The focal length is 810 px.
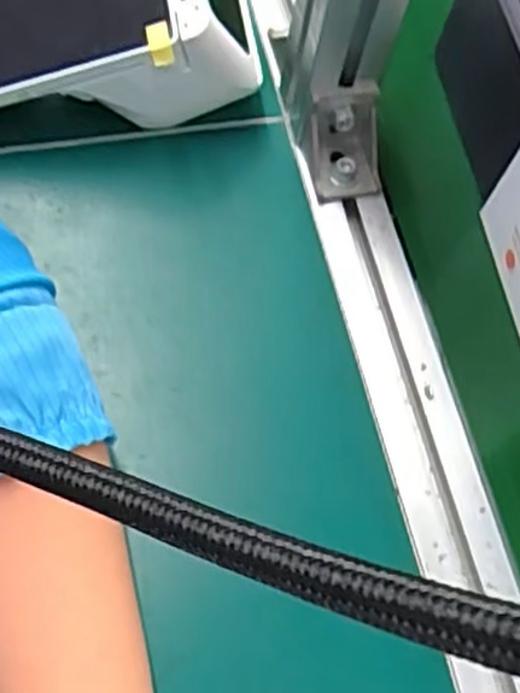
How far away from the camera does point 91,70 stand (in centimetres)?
39.4

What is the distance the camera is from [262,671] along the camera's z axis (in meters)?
0.33

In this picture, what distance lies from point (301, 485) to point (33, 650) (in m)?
0.14

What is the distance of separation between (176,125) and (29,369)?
192 millimetres

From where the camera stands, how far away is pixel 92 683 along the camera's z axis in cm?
27.7

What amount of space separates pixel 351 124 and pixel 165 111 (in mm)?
96

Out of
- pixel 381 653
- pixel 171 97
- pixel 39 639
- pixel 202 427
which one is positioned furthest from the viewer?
pixel 171 97

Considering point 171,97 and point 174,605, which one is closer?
point 174,605

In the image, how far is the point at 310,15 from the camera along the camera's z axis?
440 millimetres

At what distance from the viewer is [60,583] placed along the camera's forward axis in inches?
11.11

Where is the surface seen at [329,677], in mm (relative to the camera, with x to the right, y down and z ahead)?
(30, 141, 331)

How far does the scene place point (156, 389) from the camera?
0.38 m

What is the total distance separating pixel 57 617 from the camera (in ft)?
0.92

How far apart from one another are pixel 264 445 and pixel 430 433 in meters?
0.08

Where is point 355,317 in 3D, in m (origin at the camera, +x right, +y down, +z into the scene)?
(0.047, -0.013, 0.404)

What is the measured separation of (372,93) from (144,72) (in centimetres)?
11.5

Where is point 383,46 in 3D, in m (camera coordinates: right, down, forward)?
(0.059, -0.144, 0.408)

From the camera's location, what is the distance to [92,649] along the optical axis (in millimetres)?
282

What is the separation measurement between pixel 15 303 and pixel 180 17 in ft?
0.55

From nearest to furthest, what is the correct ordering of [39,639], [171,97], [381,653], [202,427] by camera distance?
[39,639] → [381,653] → [202,427] → [171,97]

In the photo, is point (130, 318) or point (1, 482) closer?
point (1, 482)

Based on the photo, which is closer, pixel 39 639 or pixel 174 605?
pixel 39 639

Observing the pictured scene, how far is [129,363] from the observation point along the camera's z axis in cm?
38.0
